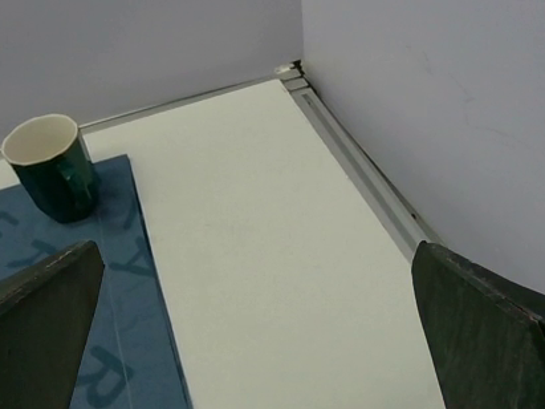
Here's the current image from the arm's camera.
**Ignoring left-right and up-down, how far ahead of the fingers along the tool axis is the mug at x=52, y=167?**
Roughly 28.2 centimeters

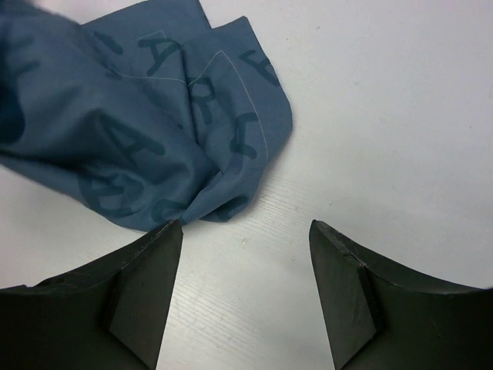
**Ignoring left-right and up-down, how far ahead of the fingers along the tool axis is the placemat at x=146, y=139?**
Roughly 12.7 centimeters

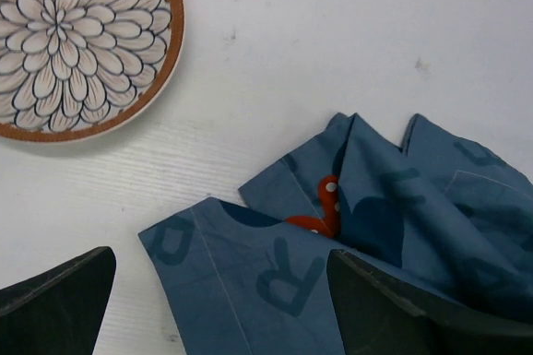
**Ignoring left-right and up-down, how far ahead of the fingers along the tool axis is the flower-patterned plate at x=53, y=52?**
Roughly 20.5 centimeters

